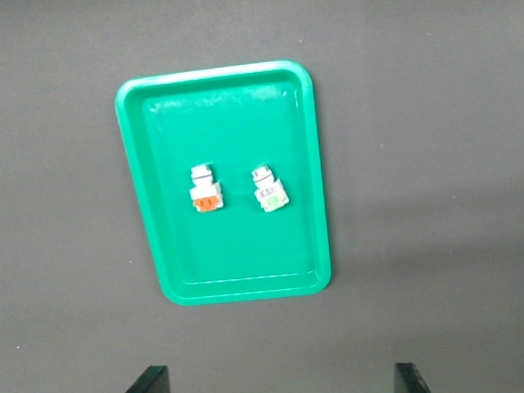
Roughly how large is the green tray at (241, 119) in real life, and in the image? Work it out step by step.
Physical size ≈ 33.2 cm
Edges: (210, 69), (239, 300)
Size in pixels = √((239 - 210)² + (300 - 69)²) = 233 px
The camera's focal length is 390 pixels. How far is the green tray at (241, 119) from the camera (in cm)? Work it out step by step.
Distance from the camera = focal length · physical size / size in pixels = 390 · 33.2 / 233 = 55.6 cm
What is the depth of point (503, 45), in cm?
50.3
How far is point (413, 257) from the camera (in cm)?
60.2
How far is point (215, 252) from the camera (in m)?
0.604
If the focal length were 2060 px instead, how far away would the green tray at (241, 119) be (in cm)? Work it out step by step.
Distance from the camera = focal length · physical size / size in pixels = 2060 · 33.2 / 233 = 293.5 cm
